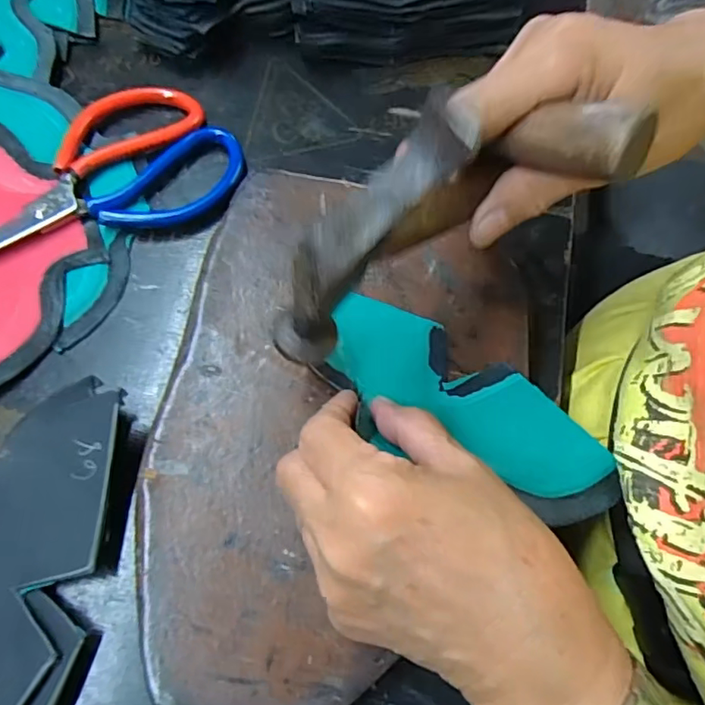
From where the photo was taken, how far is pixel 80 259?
0.307 meters

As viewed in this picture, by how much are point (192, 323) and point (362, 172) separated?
0.493 feet

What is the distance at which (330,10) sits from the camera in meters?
0.366

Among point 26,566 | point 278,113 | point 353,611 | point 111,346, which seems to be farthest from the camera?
point 278,113

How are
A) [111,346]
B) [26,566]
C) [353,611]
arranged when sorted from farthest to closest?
1. [111,346]
2. [26,566]
3. [353,611]

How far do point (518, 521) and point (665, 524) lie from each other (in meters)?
0.078

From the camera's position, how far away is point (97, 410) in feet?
0.819

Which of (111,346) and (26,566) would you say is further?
(111,346)

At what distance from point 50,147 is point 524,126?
0.279 metres

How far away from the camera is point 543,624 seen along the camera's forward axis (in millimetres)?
173

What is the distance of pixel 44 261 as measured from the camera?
0.996ft

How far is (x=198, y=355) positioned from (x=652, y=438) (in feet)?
0.697

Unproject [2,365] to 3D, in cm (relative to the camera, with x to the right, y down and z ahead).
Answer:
(-18.2, 0.7, 27.7)

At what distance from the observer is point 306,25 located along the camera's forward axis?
1.219 feet

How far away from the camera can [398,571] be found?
17.8 centimetres

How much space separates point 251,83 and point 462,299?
21.9 centimetres

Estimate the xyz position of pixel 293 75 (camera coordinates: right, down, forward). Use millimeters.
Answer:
(-41, -189, 388)

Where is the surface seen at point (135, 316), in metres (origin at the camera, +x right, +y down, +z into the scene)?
(-0.121, -0.020, 0.302)

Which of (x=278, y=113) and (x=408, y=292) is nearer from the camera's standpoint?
(x=408, y=292)

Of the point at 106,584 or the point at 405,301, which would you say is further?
the point at 405,301

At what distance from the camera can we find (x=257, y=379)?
26.9cm

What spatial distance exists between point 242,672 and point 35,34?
411 mm

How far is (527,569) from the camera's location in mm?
178
